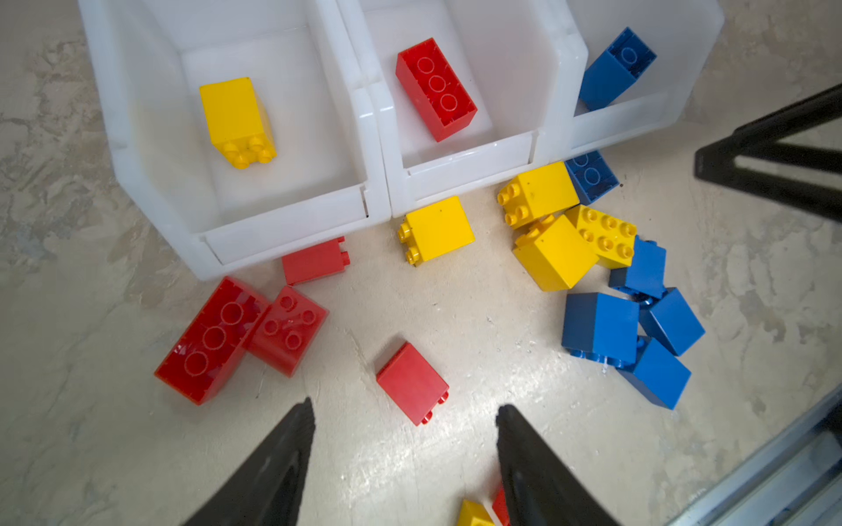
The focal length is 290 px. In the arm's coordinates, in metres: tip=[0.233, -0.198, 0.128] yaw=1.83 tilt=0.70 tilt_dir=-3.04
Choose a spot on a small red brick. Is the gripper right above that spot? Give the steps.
Small red brick: pixel (409, 379)
Where the gripper would land: (390, 376)
Error right in the picture ~ 0.013 m
Error up in the picture ~ -0.002 m
Picture right, in the arm's axes = (cos(yaw), sin(yaw)) = (cos(1.83), sin(1.83)) = (-0.256, 0.967)
Picture up, in the arm's axes = (-sin(yaw), cos(yaw)) = (-0.967, -0.256)
Move = error right * picture right + error up * picture up = 0.013 * (-0.256, 0.967) + (-0.002) * (-0.967, -0.256) = (-0.001, 0.013) m
Target = tip + move = (0.233, -0.198) + (-0.001, 0.013) = (0.232, -0.185) m
Distance to move = sqrt((-0.001)**2 + 0.013**2) = 0.013 m
Lined up (within 0.02 m)? 0.013 < 0.02, so yes
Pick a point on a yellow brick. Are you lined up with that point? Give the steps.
Yellow brick: pixel (237, 121)
Where the gripper would land: (390, 376)
Error right in the picture ~ -0.098 m
Error up in the picture ~ 0.146 m
Picture right, in the arm's axes = (cos(yaw), sin(yaw)) = (cos(1.83), sin(1.83)) = (-0.256, 0.967)
Picture up, in the arm's axes = (-sin(yaw), cos(yaw)) = (-0.967, -0.256)
Move = error right * picture right + error up * picture up = -0.098 * (-0.256, 0.967) + 0.146 * (-0.967, -0.256) = (-0.116, -0.132) m
Target = tip + move = (0.233, -0.198) + (-0.116, -0.132) = (0.117, -0.330) m
Distance to move = sqrt((-0.116)**2 + (-0.132)**2) = 0.176 m
Lined up (within 0.02 m)? 0.176 >= 0.02, so no
